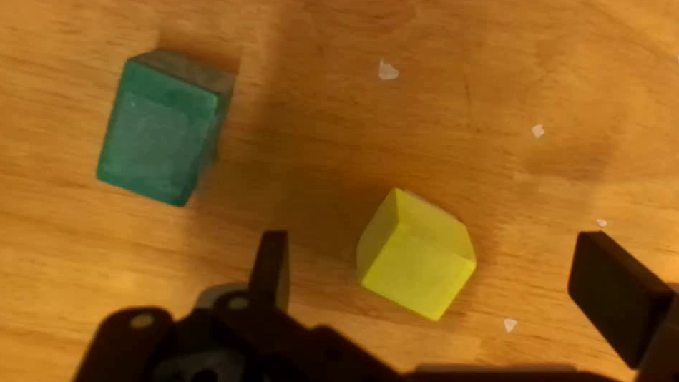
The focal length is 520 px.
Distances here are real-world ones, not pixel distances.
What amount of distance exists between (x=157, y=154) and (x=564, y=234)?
16.3cm

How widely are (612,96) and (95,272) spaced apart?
21.0cm

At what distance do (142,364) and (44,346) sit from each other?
5.97 inches

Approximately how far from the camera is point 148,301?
211 millimetres

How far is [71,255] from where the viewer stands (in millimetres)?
202

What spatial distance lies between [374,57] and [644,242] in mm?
140

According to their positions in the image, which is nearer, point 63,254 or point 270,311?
point 270,311

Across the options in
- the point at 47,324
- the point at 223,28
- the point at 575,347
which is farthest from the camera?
the point at 575,347

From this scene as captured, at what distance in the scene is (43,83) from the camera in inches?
7.14

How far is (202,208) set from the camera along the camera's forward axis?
0.658 feet

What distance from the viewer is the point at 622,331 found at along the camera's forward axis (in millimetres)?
133

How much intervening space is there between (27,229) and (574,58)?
213mm

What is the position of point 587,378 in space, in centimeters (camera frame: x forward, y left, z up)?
(9.3, -4.4, -3.4)

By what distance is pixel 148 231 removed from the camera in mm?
201

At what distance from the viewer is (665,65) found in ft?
0.650

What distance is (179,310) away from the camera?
0.699 ft

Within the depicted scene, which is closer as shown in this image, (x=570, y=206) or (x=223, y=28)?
(x=223, y=28)

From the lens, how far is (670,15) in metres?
0.192

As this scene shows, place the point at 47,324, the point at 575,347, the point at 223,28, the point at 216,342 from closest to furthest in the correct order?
1. the point at 216,342
2. the point at 223,28
3. the point at 47,324
4. the point at 575,347

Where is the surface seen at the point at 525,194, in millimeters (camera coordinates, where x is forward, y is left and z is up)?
(211, -75, -1)

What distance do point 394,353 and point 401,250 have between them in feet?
0.251

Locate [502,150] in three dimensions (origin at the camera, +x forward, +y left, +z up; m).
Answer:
(0.204, -0.063, 0.016)

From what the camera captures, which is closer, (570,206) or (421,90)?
(421,90)
